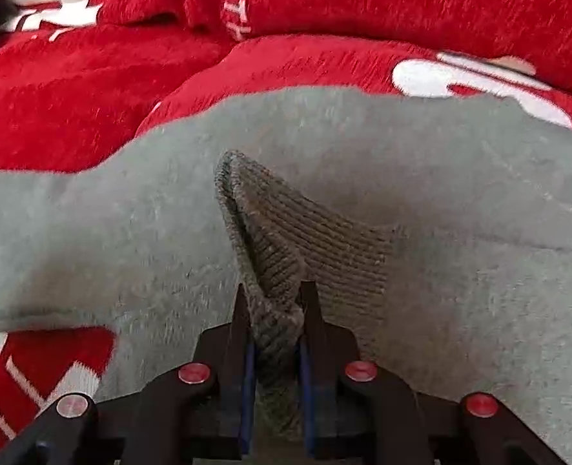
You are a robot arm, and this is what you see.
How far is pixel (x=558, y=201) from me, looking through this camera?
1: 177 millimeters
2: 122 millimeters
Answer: 1
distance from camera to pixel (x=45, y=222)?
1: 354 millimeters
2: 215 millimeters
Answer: 2
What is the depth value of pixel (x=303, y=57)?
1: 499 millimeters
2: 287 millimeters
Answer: 2
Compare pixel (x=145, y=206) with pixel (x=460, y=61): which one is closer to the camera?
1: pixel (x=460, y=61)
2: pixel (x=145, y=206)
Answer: 2
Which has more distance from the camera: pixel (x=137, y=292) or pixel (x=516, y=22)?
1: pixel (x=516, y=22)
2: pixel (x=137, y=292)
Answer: 1
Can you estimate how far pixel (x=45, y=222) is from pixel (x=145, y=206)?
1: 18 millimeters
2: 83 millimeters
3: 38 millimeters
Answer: 2
